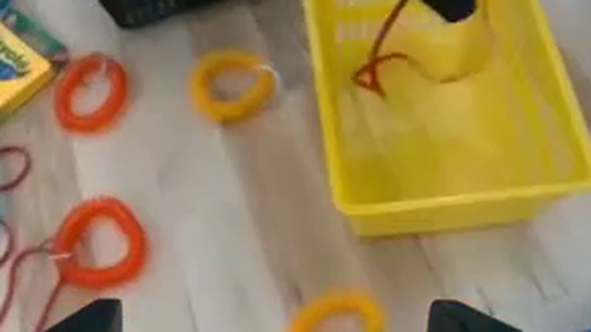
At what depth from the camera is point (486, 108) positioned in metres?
0.386

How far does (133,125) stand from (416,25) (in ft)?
0.583

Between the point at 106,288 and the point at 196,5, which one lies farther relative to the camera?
the point at 196,5

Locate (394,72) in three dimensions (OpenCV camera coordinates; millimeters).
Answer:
(56, -54, 402)

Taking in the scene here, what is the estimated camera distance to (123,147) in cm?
38.6

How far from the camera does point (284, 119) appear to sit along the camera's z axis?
15.44 inches

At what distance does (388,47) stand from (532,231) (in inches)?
5.35

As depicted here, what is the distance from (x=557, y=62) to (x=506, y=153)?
58mm

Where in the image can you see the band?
[384, 47]

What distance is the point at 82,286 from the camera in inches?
13.35

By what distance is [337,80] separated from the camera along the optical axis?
1.313ft

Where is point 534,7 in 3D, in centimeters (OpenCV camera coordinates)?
(11.7, -7.8, 35.0)

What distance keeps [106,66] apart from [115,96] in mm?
27

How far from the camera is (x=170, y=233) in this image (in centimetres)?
35.6

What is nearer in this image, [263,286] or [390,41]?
[263,286]

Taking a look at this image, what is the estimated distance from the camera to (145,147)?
0.386m

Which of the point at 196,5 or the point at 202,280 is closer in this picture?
the point at 202,280

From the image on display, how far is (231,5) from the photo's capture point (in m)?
0.442
